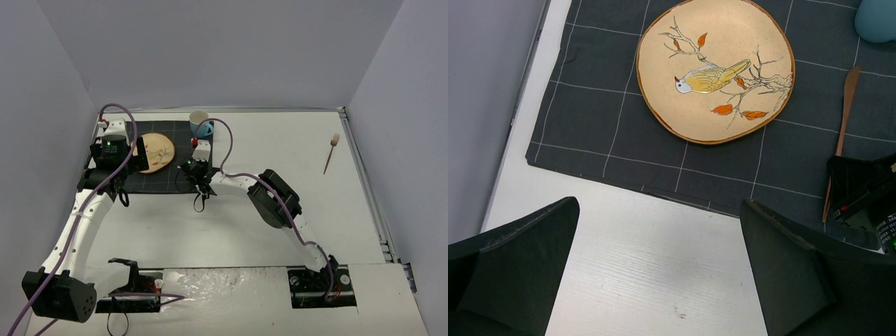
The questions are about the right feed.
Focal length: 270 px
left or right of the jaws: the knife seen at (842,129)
With respect to the fingers, the knife seen at (842,129) is located on the right.

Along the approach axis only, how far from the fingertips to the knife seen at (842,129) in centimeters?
The forward distance from the fingertips along the tool axis to the knife seen at (842,129) is 18.5 cm.

